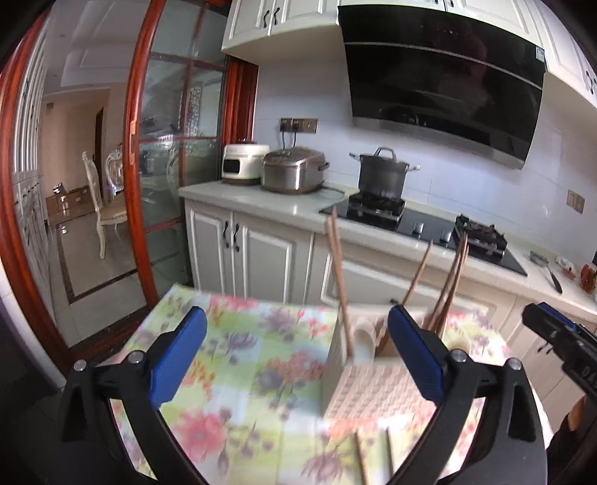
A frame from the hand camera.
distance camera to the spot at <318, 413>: 256 mm.
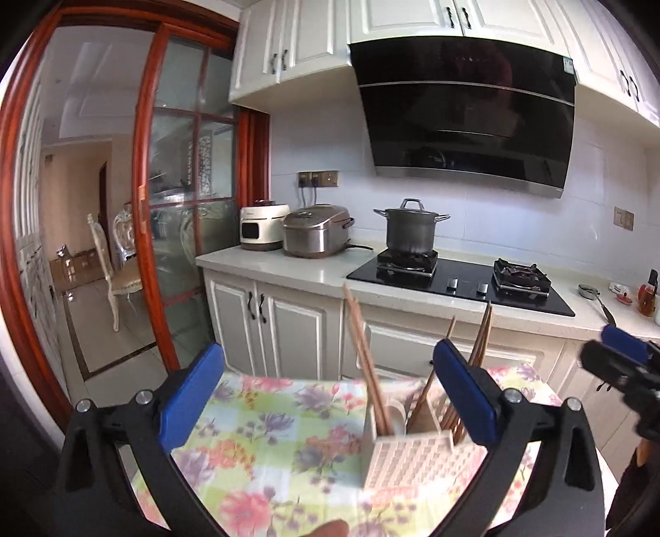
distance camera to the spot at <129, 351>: 1543 mm.
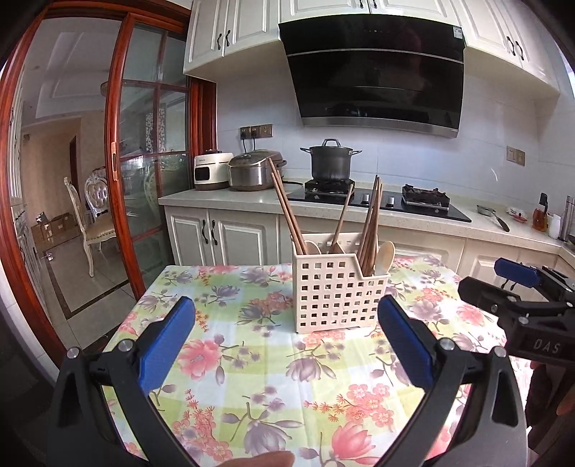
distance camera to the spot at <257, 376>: 263 mm.
